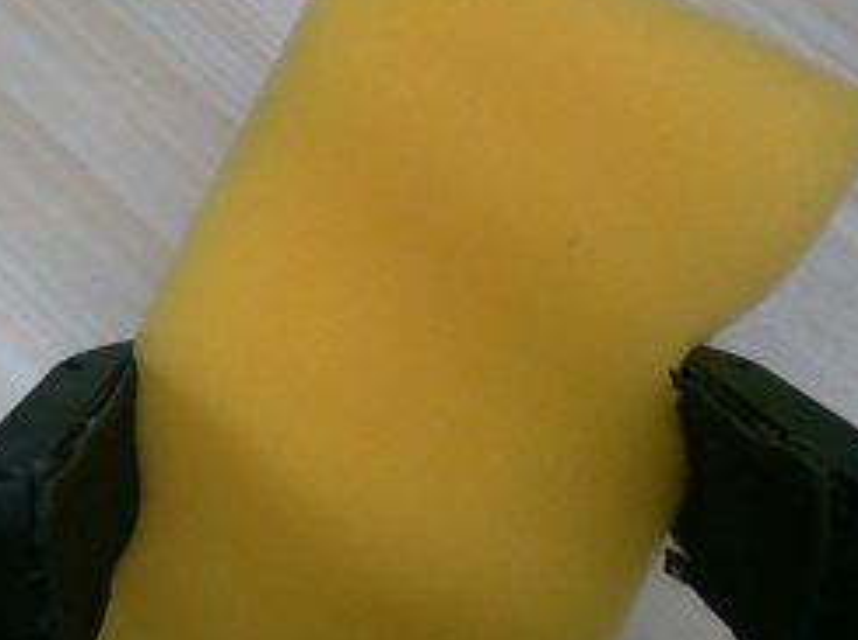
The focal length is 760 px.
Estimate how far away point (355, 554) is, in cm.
9.1
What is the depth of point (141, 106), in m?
0.160
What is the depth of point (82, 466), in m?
0.075
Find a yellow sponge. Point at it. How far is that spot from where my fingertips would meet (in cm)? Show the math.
Where the fingertips would meet: pixel (388, 386), depth ≈ 11.2 cm
Yellow sponge: pixel (537, 173), depth ≈ 8.9 cm
Forward = object depth - fingertip depth = 8.9 - 11.2 = -2.3 cm
Right of the fingertips ≈ 1.6 cm
Down from the fingertips ≈ -2.6 cm
Straight-line distance = √(forward² + right² + down²) = √((-2.3)² + 1.6² + (-2.6)²) = 3.8 cm
